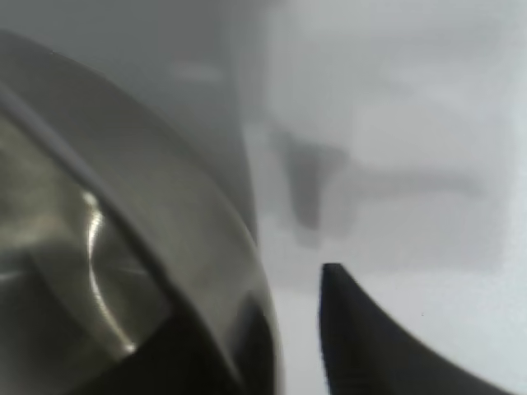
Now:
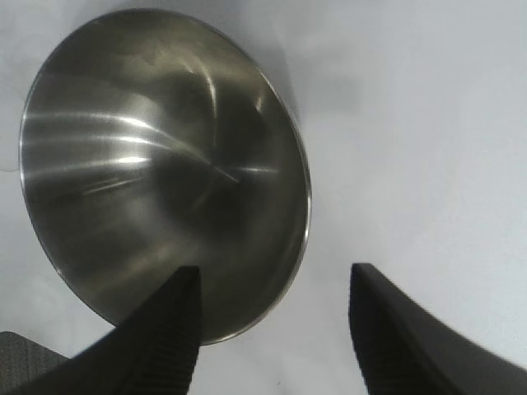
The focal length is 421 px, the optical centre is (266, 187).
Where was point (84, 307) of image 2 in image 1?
out of view
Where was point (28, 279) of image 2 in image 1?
out of view
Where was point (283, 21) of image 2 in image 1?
out of view
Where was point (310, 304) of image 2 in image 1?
out of view
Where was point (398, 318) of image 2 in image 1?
on the gripper
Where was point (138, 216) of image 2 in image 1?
out of view
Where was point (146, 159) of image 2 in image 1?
out of view
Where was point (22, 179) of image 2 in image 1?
out of view
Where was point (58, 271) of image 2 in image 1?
out of view
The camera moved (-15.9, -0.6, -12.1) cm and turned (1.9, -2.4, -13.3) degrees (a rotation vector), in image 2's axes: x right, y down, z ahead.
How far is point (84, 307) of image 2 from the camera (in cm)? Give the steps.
In image 1: out of view, so can't triangulate
Estimated depth ≈ 38.4 cm
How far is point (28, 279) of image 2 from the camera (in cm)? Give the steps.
In image 1: out of view, so can't triangulate
Estimated depth ≈ 40.0 cm
